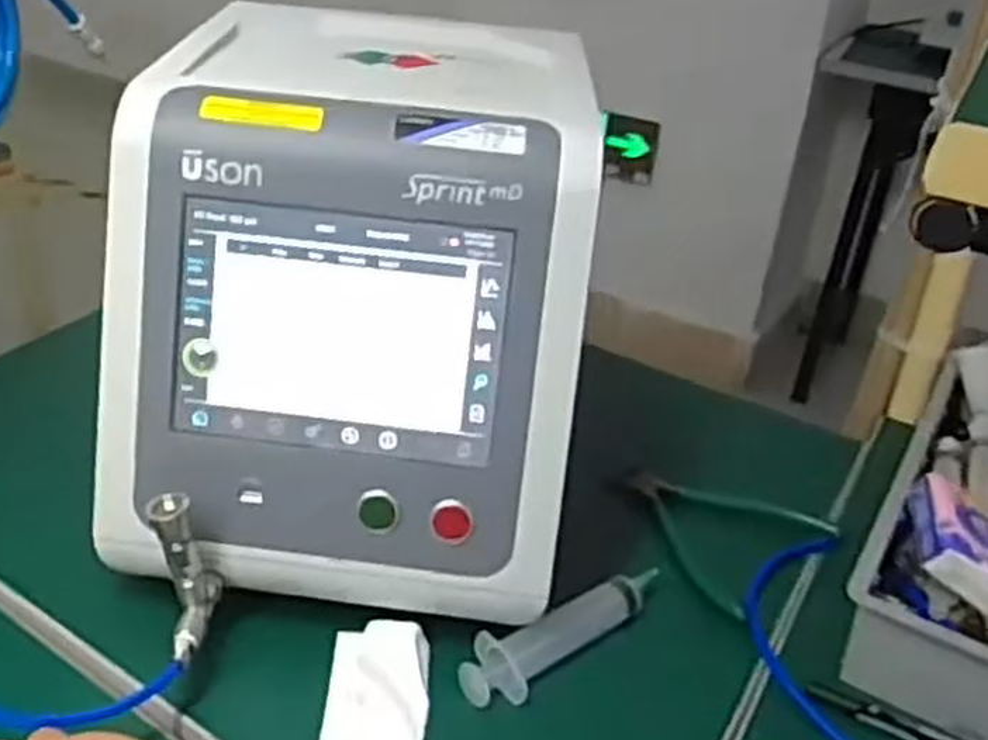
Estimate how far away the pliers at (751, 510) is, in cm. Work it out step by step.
Edge pixels: (626, 483), (743, 613)
Real size across the line of sight ≈ 11.6 cm
Size in the image = √((743 − 626)² + (613 − 483)²) = 175 px
Focal length ≈ 1030 px
Distance = focal length × real size / size in the image = 1030 × 11.6 / 175 = 68.3 cm
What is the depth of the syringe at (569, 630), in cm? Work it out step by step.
Edge pixels: (457, 681), (643, 606)
Real size across the line of sight ≈ 11.5 cm
Size in the image = √((643 − 457)² + (681 − 606)²) = 201 px
Distance = focal length × real size / size in the image = 1030 × 11.5 / 201 = 58.9 cm
